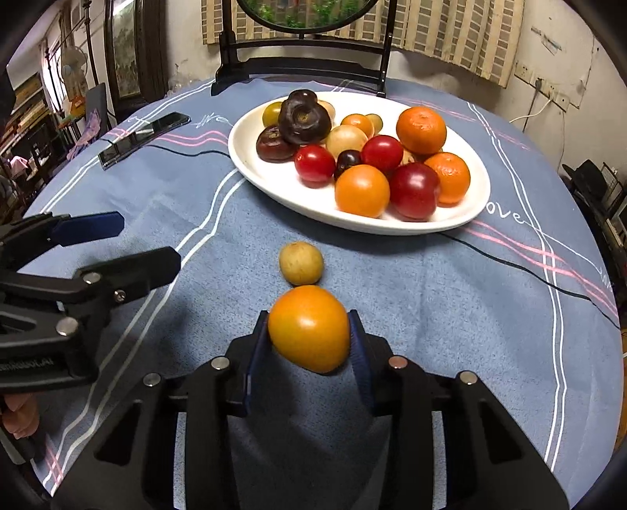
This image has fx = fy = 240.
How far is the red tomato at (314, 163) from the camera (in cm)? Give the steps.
True span ≈ 3.1 cm
Edge pixels: (294, 163), (335, 163)
Span in the image = 335 − 294 = 41 px
Distance = focal length × true span ÷ span in the image = 240 × 3.1 ÷ 41 = 18.1 cm
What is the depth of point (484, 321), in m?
0.12
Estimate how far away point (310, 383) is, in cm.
10.9
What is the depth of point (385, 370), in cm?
7.4
